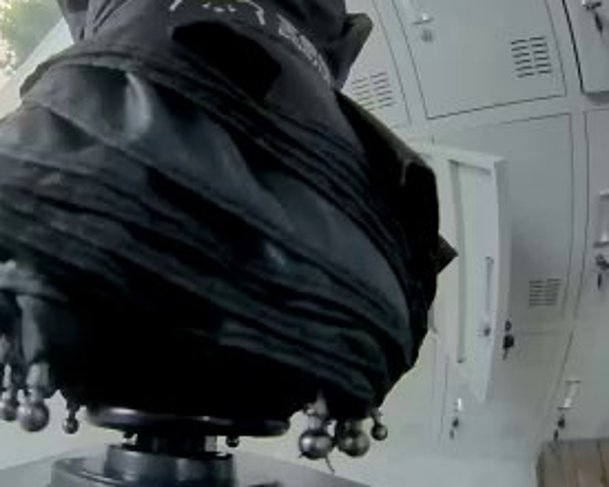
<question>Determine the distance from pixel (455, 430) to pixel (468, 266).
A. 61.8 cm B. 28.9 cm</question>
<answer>A</answer>
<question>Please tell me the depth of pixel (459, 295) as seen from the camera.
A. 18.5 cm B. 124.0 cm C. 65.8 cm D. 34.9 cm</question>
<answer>C</answer>
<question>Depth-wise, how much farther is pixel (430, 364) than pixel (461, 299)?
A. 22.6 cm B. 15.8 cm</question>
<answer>A</answer>
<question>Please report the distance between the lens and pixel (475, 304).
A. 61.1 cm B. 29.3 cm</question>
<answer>A</answer>
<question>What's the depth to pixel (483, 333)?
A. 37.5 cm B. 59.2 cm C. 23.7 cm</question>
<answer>B</answer>
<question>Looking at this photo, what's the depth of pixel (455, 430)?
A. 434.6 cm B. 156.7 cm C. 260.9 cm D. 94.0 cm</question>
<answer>D</answer>
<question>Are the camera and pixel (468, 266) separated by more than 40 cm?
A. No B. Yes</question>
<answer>B</answer>
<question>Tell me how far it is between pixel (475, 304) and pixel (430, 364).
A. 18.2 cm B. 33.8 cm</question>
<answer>B</answer>
